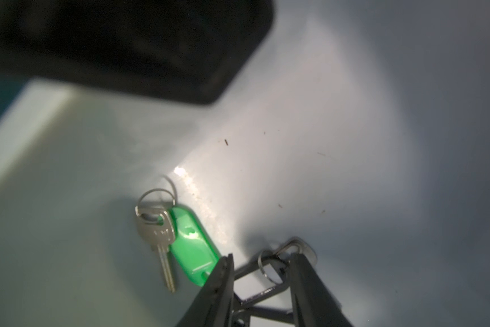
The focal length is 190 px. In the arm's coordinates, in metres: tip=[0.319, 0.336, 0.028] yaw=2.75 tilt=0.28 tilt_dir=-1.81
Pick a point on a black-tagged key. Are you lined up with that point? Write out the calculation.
Black-tagged key: pixel (263, 293)
Where the gripper would land: (266, 260)
Gap right in the picture ~ -0.001 m
Gap up in the picture ~ -0.021 m
Picture right, in the arm's axes = (cos(yaw), sin(yaw)) = (cos(2.75), sin(2.75)) = (-0.924, 0.382)
Picture up, in the arm's axes = (-sin(yaw), cos(yaw)) = (-0.382, -0.924)
Move = gap right * picture right + gap up * picture up = -0.001 * (-0.924, 0.382) + (-0.021) * (-0.382, -0.924) = (0.009, 0.019) m
New position = tip + move = (0.319, 0.336) + (0.009, 0.019) = (0.328, 0.355) m
Distance to move = sqrt(0.009**2 + 0.019**2) = 0.021 m
Lined up (within 0.02 m)? 0.021 >= 0.02, so no
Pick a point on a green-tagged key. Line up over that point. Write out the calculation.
Green-tagged key: pixel (192, 247)
Where the gripper would land: (266, 260)
Gap right in the picture ~ -0.040 m
Gap up in the picture ~ 0.007 m
Picture right, in the arm's axes = (cos(yaw), sin(yaw)) = (cos(2.75), sin(2.75)) = (-0.924, 0.382)
Picture up, in the arm's axes = (-sin(yaw), cos(yaw)) = (-0.382, -0.924)
Move = gap right * picture right + gap up * picture up = -0.040 * (-0.924, 0.382) + 0.007 * (-0.382, -0.924) = (0.034, -0.022) m
New position = tip + move = (0.319, 0.336) + (0.034, -0.022) = (0.353, 0.314) m
Distance to move = sqrt(0.034**2 + (-0.022)**2) = 0.040 m
Lined up to begin with (within 0.02 m)? 0.040 >= 0.02, so no
